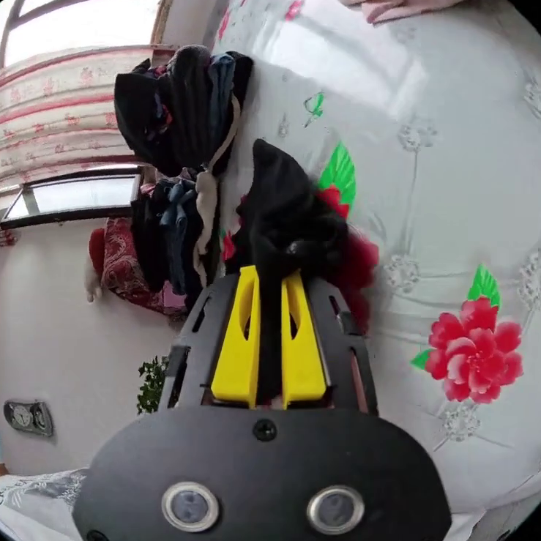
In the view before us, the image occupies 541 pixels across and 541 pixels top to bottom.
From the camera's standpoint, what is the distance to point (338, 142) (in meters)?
0.224

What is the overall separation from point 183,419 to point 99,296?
1.993 meters

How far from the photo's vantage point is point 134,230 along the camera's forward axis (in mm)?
685

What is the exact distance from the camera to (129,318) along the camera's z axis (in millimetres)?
1531

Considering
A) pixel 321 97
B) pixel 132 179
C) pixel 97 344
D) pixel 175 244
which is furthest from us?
pixel 132 179

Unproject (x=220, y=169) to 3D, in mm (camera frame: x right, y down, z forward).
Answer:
(-175, -363, 672)

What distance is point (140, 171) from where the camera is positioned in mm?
1713

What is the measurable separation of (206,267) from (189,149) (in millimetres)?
483

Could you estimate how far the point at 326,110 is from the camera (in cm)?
23.0

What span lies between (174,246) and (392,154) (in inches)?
29.95

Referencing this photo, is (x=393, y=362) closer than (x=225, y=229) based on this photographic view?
Yes

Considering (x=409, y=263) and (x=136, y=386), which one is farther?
(x=136, y=386)

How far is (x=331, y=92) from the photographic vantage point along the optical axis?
21.5 cm

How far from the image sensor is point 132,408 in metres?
1.209

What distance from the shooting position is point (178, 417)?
0.045 m

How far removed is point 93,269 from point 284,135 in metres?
1.846

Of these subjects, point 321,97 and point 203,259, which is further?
point 203,259

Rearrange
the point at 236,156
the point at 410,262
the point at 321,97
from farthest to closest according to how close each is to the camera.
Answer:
1. the point at 236,156
2. the point at 321,97
3. the point at 410,262

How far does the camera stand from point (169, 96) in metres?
0.435

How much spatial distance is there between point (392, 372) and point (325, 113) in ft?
1.068

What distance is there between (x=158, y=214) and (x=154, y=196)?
0.104m

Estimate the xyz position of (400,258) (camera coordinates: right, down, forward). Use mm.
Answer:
(124, -11, 173)

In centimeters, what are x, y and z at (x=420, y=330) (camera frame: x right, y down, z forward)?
(12.8, 5.0, 14.5)
